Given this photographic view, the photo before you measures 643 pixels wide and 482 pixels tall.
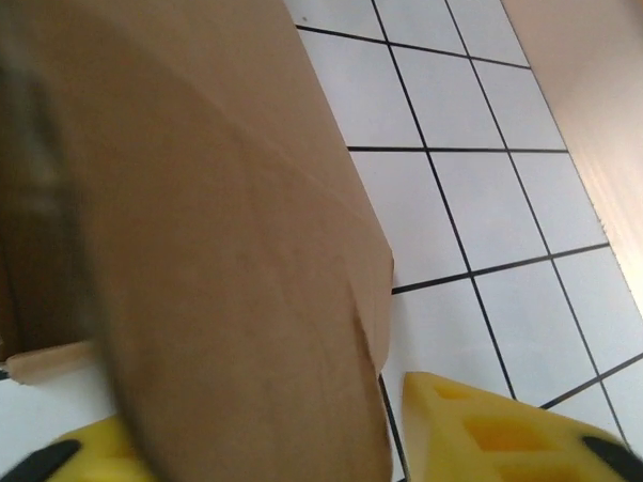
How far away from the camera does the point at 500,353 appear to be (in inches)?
11.32

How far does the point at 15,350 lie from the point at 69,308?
24 mm

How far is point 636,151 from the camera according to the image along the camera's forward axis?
1.236 feet

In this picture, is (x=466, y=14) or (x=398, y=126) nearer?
(x=398, y=126)

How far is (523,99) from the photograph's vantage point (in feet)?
1.374

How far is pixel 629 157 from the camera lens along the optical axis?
0.381 meters

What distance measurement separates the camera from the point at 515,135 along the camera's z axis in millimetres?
389

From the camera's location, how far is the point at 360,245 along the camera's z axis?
25.7 cm

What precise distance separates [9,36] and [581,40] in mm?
461

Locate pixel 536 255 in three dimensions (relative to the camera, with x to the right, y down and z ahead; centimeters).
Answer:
(17.5, 1.2, 34.3)

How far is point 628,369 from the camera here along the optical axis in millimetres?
349

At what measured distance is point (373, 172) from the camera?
28.9 centimetres

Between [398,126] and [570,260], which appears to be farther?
[570,260]

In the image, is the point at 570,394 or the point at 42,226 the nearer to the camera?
the point at 42,226

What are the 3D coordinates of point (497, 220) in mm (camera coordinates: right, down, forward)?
(139, -16, 334)

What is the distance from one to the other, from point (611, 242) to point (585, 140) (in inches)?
3.98

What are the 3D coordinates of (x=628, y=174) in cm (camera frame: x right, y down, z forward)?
(28.0, -6.0, 38.3)

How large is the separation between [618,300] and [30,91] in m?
0.456

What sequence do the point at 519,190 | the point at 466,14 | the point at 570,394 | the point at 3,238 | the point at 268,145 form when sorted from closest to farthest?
the point at 3,238, the point at 268,145, the point at 570,394, the point at 519,190, the point at 466,14

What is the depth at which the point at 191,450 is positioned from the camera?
0.064 meters

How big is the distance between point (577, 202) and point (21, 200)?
0.433 m

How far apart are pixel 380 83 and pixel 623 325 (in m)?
0.295

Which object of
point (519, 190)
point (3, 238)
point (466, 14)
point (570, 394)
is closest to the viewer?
point (3, 238)
